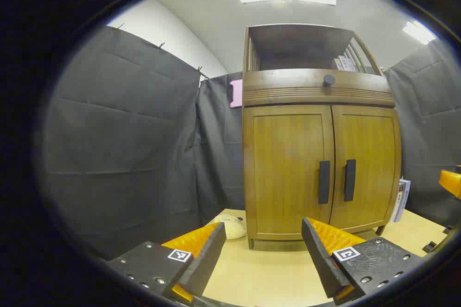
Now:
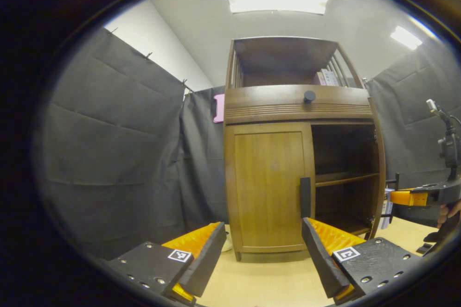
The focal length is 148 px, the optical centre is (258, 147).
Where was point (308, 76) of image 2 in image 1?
[325, 62]
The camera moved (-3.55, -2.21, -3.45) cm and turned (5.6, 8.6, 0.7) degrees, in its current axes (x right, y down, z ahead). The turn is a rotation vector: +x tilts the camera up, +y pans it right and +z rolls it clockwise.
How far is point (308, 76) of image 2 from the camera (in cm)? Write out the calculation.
In image 1: (325, 62)
Lens distortion: too large to triangulate
Depth ≈ 86.6 cm
